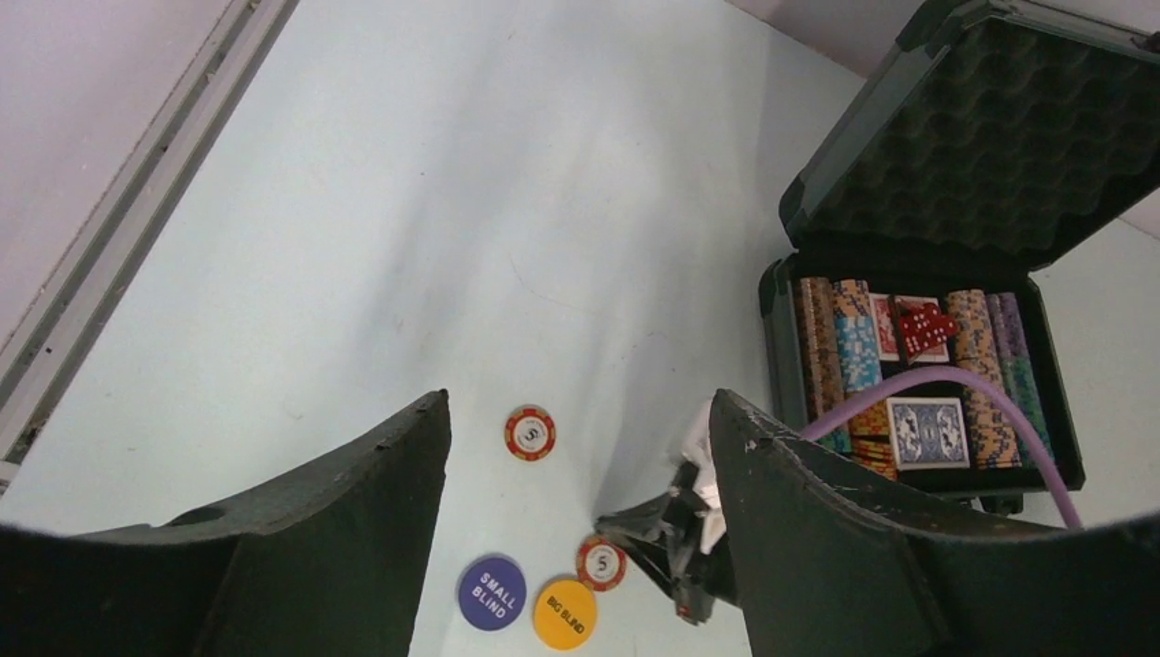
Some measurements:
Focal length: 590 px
1. What would you say the width of the chip at (530, 430) is?
3.9 centimetres
2. What depth would a depth sensor at the camera report for the chip at (530, 430)?
45.0 centimetres
3. Depth estimate for the case at (988, 153), please.
46.7 centimetres
